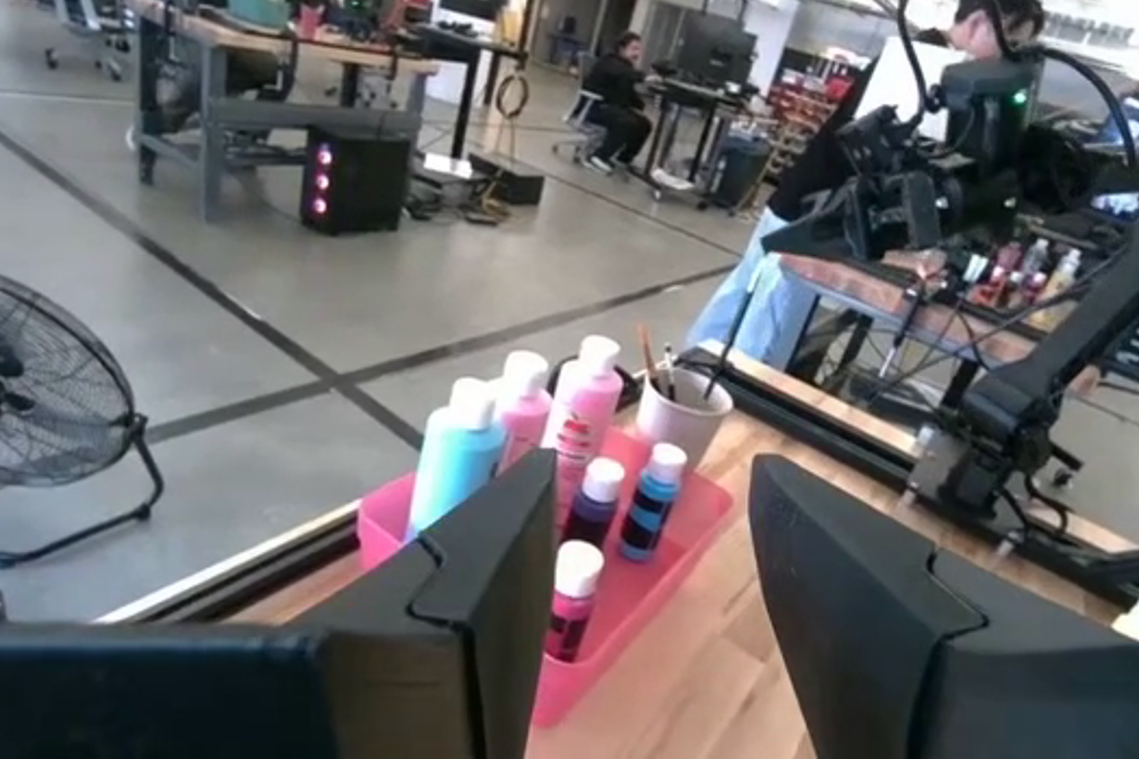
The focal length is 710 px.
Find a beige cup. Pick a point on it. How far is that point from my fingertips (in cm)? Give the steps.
Where the fingertips would meet: at (658, 496), depth ≈ 11.0 cm
Beige cup: at (679, 422), depth ≈ 62.1 cm
Ahead = object depth − fingertip depth = 62.1 − 11.0 = 51.1 cm
Right of the fingertips ≈ 6.5 cm
Down from the fingertips ≈ 2.5 cm
Straight-line distance = √(ahead² + right² + down²) = √(51.1² + 6.5² + 2.5²) = 51.6 cm
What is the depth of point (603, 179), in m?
5.990
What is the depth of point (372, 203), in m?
3.673
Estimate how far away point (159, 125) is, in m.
3.527
